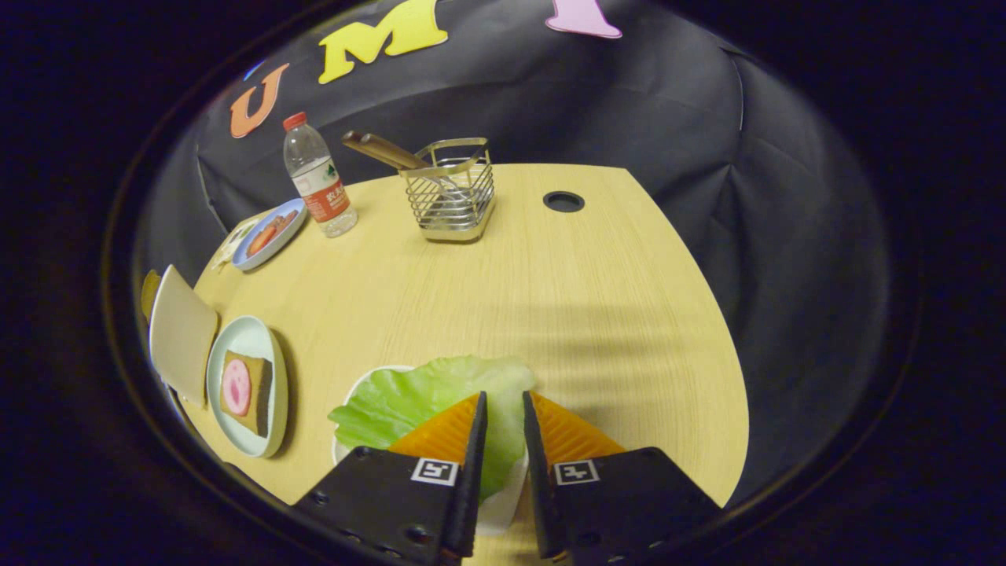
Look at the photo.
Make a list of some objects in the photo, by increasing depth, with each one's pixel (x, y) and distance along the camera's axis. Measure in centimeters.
green lettuce leaf: [385, 407]; 13.8 cm
wooden handled utensil: [376, 145]; 14.3 cm

